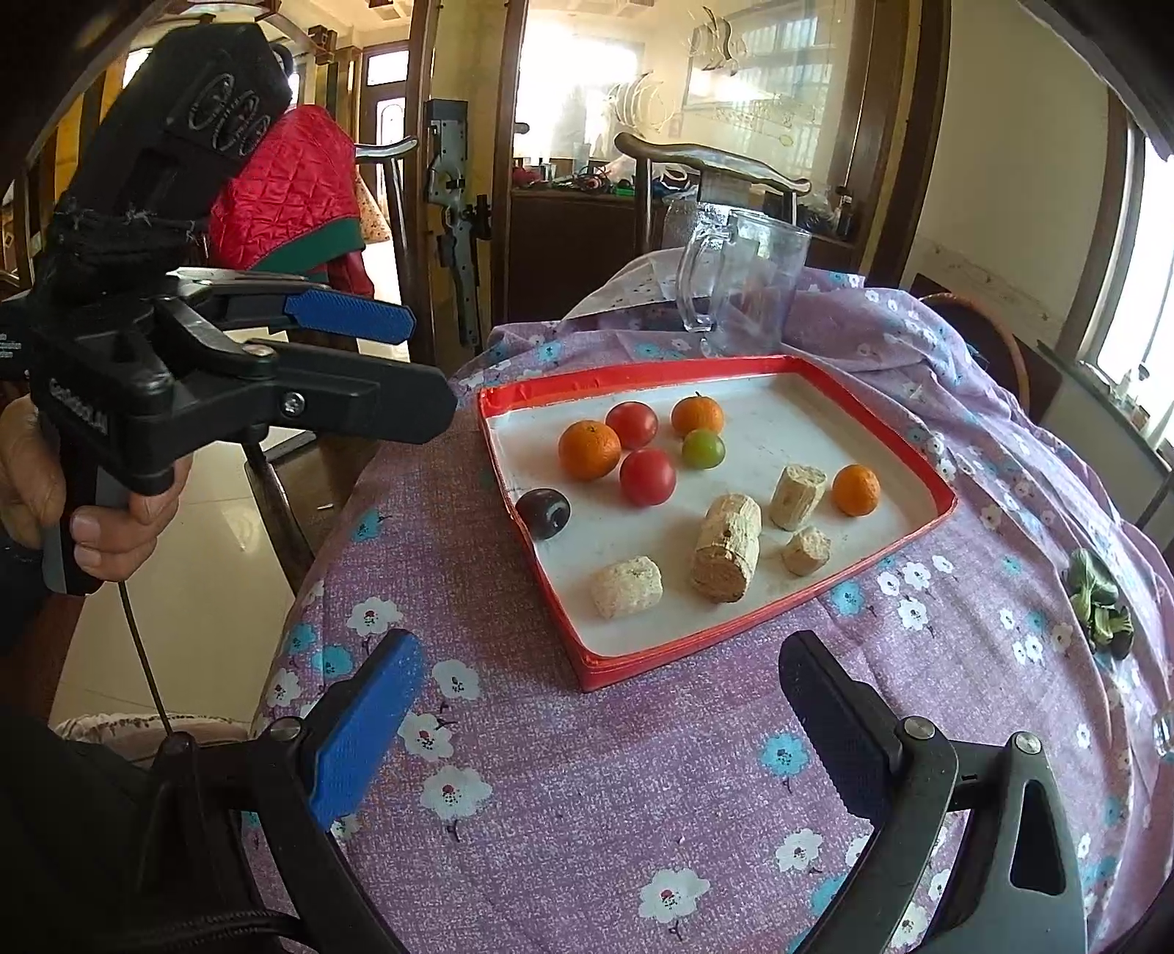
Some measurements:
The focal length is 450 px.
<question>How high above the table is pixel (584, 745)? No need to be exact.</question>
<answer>0 centimetres</answer>
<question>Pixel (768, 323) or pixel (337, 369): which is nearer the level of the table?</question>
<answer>pixel (768, 323)</answer>
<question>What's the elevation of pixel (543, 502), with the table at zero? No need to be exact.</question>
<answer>2 centimetres</answer>
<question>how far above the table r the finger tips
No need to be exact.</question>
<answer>7 centimetres</answer>
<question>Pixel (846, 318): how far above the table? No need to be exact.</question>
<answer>6 centimetres</answer>
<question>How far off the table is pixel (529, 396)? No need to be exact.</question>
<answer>2 centimetres</answer>
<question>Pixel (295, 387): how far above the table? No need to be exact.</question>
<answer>15 centimetres</answer>
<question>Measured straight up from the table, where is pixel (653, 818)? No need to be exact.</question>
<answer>0 centimetres</answer>
